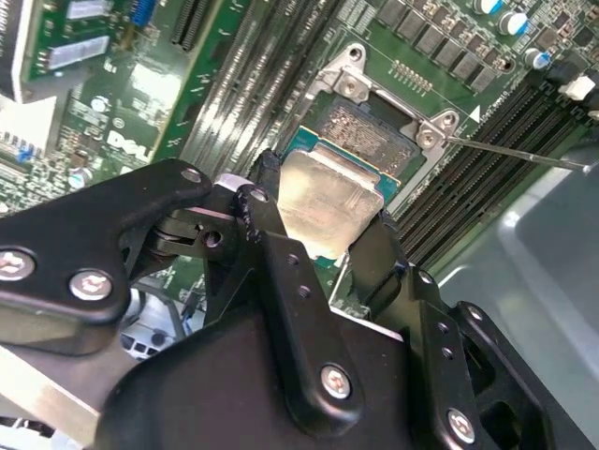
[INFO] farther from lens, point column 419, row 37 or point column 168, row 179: point column 419, row 37
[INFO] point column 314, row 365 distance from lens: 62 mm
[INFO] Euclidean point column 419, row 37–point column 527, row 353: 144 mm
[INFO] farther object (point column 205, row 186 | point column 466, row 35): point column 466, row 35
